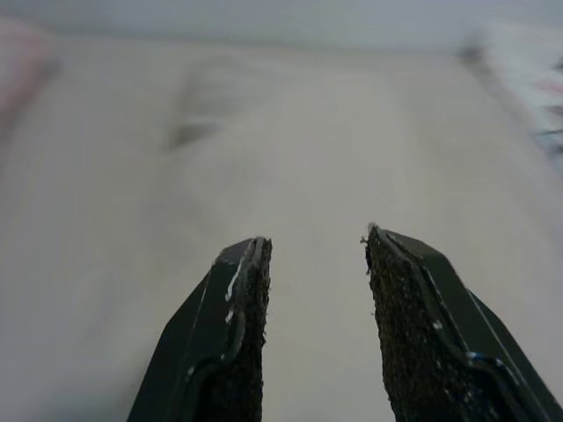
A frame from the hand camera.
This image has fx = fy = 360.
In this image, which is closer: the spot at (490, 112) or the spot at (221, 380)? the spot at (221, 380)
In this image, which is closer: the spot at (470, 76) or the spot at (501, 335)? the spot at (501, 335)
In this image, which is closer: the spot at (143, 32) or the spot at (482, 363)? the spot at (482, 363)
